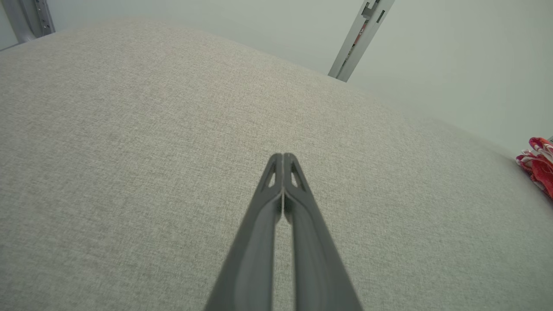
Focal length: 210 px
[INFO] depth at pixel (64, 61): 0.222 m
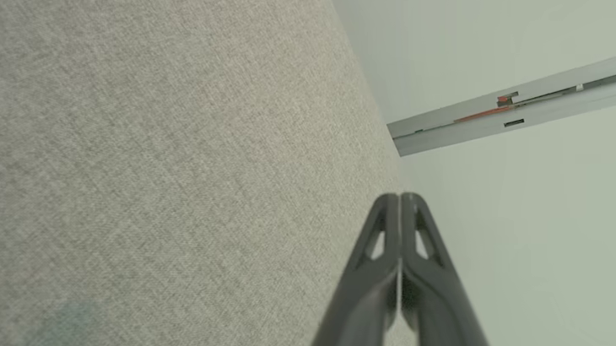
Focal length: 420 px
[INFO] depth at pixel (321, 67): 0.328 m
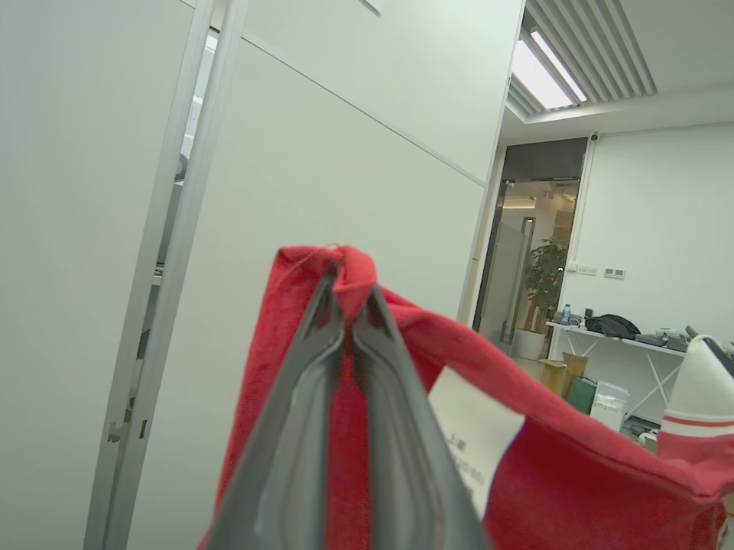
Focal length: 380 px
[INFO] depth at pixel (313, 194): 0.826 m
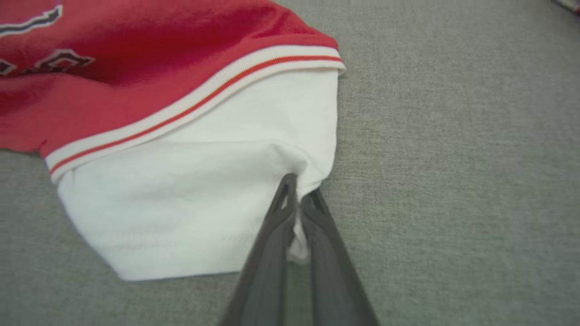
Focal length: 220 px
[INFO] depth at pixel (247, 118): 0.113 m
